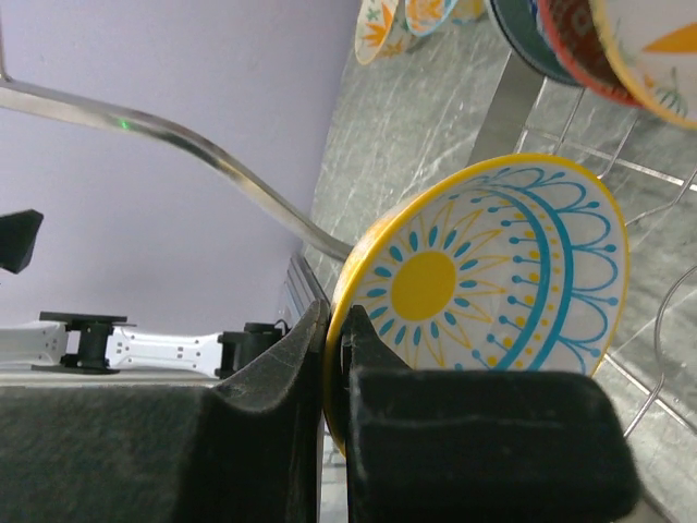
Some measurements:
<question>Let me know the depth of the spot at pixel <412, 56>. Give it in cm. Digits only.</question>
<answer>51.9</answer>
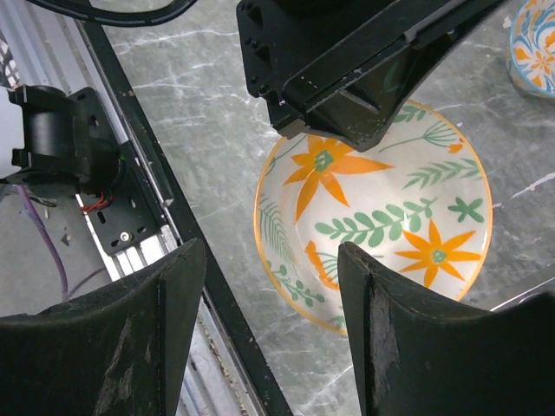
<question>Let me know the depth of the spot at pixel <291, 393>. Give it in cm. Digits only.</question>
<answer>38.0</answer>
